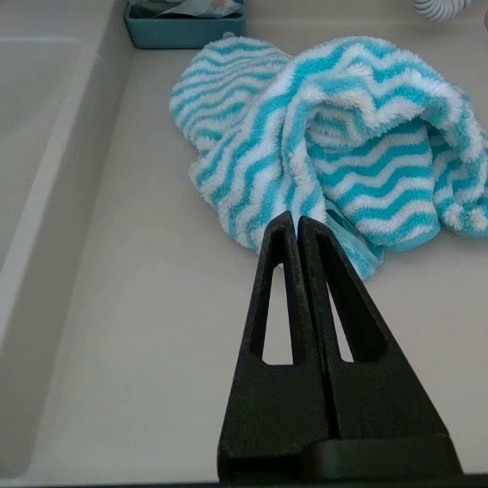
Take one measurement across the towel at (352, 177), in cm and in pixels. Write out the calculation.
Actual size: about 14.4 cm
Edge pixels: (313, 47), (379, 264)
Apparent size = sqrt((379 - 313)^2 + (264 - 47)^2) = 227 px
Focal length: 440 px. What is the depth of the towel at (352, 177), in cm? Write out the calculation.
Depth = focal length * actual size / apparent size = 440 * 14.4 / 227 = 27.9 cm
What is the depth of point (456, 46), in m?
0.419
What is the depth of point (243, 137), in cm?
27.7
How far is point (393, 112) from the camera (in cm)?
24.8
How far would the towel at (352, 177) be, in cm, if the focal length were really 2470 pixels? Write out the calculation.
Depth = focal length * actual size / apparent size = 2470 * 14.4 / 227 = 156.7 cm
